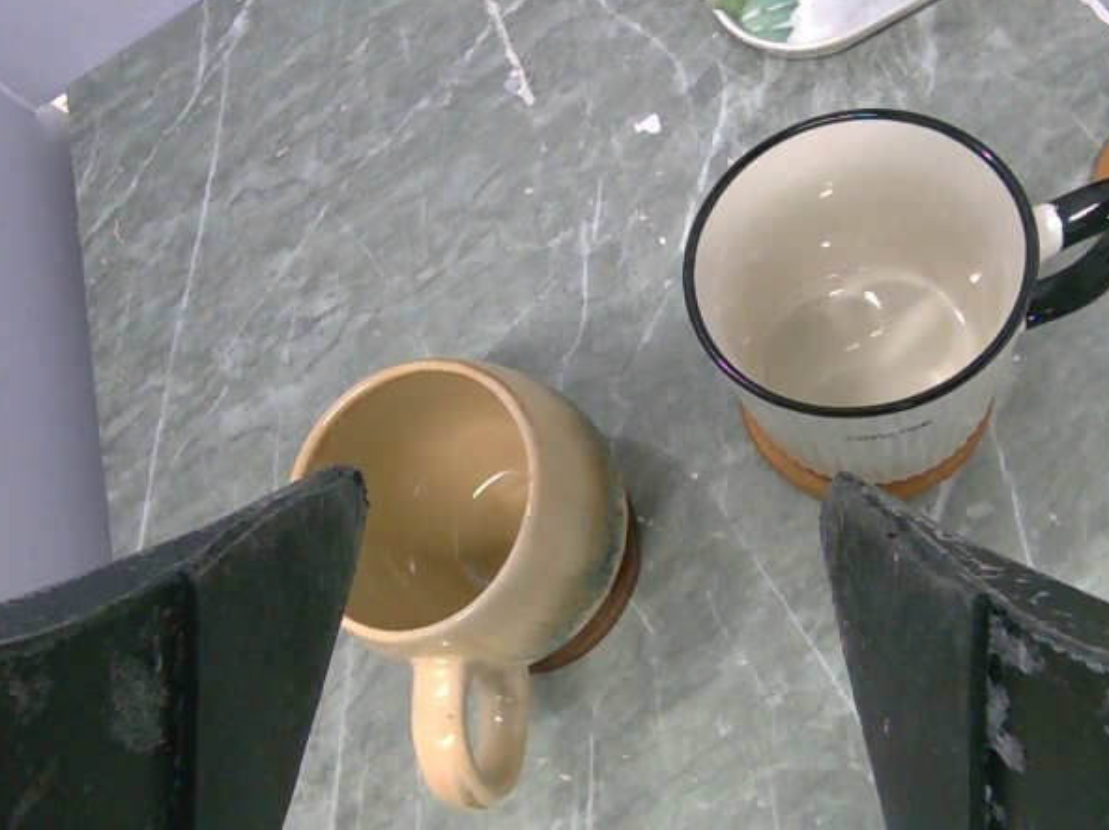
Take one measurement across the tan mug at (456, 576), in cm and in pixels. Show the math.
Real size ≈ 9.2 cm
Opposite edges: (350, 632), (623, 489)
Size in pixels = √((623 − 350)² + (632 − 489)²) = 308 px
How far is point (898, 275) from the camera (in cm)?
26.1
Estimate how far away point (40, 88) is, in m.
0.533
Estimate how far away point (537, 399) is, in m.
0.249
